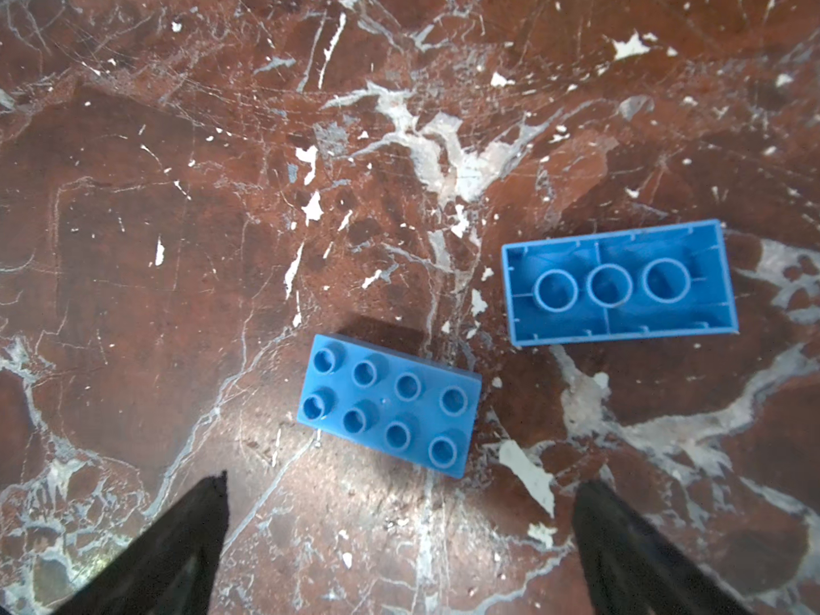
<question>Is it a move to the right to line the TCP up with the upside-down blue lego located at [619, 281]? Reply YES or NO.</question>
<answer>YES.</answer>
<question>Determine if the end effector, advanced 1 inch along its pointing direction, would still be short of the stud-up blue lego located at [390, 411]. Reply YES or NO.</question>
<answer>YES.</answer>
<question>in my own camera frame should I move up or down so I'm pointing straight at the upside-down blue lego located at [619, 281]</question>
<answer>Up.</answer>
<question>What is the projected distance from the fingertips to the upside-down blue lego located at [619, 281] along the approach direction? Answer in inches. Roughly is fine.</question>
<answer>2 inches.</answer>
